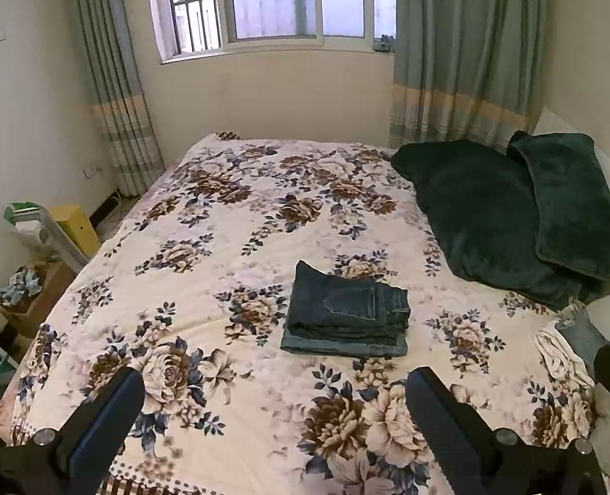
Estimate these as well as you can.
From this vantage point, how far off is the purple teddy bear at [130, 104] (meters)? The camera can't see the purple teddy bear from here.
Kindly provide the distance between pixel [336, 66] and pixel [176, 140]. Answer in meters. 0.95 meters
Find the floral bedspread and give the pixel. [219, 255]
